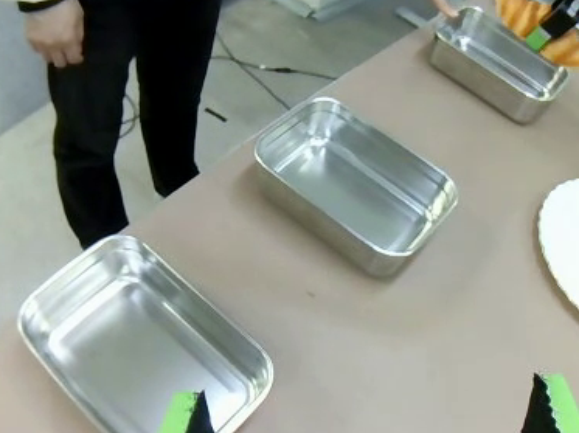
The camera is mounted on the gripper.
The spot at 278,62 is how far from the camera?
Answer: 82 inches
Which has the larger depth value, the spot at 526,320 or the spot at 244,95?
Answer: the spot at 244,95
How far from the camera would you say the croissant at 539,25 is?
Answer: 23 inches
